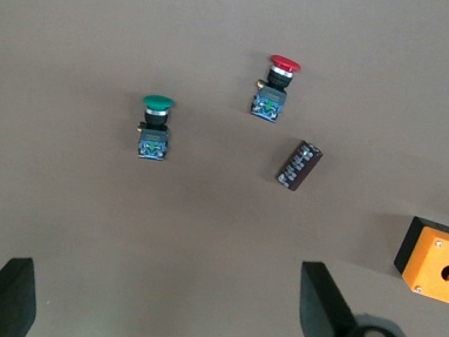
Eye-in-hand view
- What's the approach-axis offset to the red button at (281, 61) from the fingertips? No need to be exact.
- About 40cm
- In which direction and by how much should the end effector translate sideways to align with the green button at (156, 102)? No need to be exact.
- 4cm left
- After a 80cm push forward along its pointing axis, is the end effector still shy of the green button at (156, 102)?
- Nope
